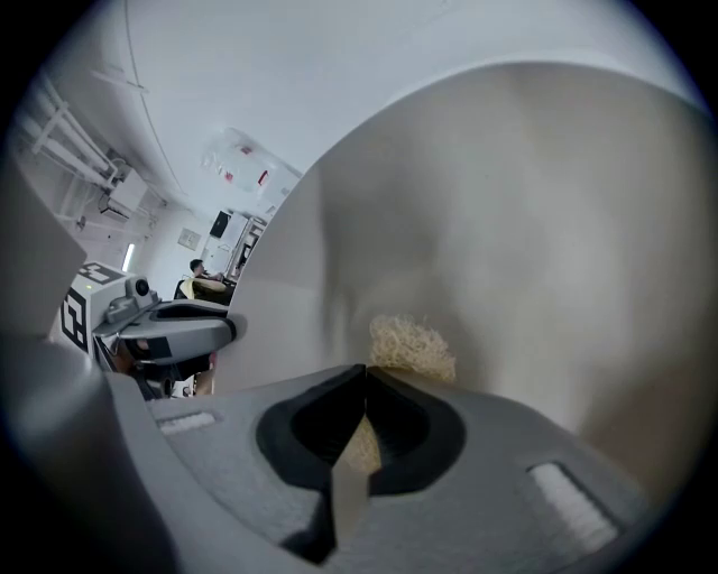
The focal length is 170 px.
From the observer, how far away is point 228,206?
2.062 metres

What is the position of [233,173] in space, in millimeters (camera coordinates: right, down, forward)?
(-841, -721, 857)

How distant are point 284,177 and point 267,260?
1.225 meters

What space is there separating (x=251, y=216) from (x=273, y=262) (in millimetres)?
2768

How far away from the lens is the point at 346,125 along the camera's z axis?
610 millimetres

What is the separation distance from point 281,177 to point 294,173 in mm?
108

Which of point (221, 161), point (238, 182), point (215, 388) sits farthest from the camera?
point (238, 182)

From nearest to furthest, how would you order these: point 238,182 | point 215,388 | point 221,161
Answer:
point 215,388, point 221,161, point 238,182

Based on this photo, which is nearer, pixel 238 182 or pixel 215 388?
pixel 215 388

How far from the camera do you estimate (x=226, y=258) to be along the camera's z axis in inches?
78.88

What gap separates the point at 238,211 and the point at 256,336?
289.9cm

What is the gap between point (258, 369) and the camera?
0.138 meters

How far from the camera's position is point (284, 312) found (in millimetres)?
154

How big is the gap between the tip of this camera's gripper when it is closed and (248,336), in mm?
107

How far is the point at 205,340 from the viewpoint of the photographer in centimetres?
10.7

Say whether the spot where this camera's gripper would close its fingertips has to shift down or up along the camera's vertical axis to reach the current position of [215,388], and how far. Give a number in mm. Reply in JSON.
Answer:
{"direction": "down", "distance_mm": 47}

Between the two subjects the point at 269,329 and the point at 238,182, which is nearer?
the point at 269,329

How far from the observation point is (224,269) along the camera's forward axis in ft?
6.585

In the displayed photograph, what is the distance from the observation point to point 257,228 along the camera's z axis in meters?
2.300

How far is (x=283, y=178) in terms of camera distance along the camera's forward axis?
1.024 m

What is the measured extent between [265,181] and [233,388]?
4.311 feet

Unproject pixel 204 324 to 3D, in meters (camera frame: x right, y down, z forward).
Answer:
(-0.131, 0.036, 0.111)

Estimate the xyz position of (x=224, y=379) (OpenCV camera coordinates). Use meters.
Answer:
(-0.127, 0.092, 0.121)

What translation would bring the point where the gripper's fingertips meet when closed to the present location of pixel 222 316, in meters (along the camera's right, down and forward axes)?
(-0.128, -0.019, 0.032)

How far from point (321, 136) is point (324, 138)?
21 mm
